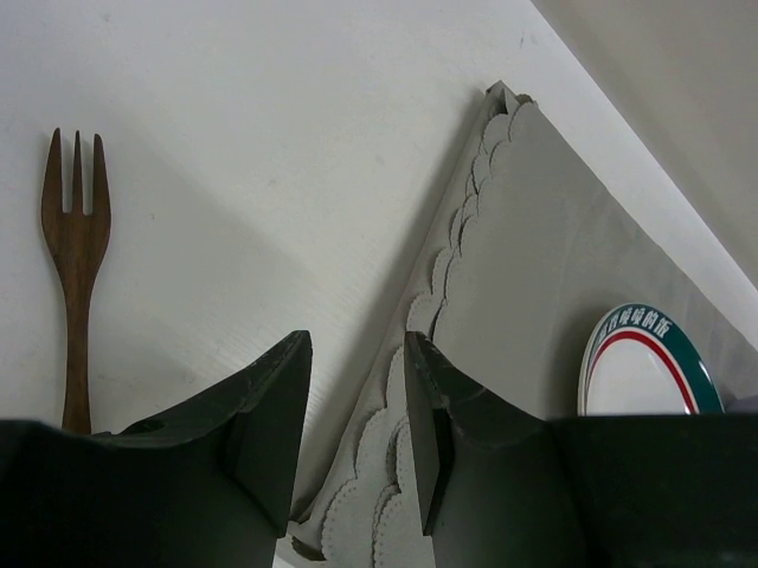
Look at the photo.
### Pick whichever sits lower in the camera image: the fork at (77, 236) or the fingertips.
the fingertips

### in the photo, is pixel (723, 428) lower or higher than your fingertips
lower

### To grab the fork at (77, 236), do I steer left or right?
left

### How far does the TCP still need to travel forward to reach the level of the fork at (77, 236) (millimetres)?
49 millimetres

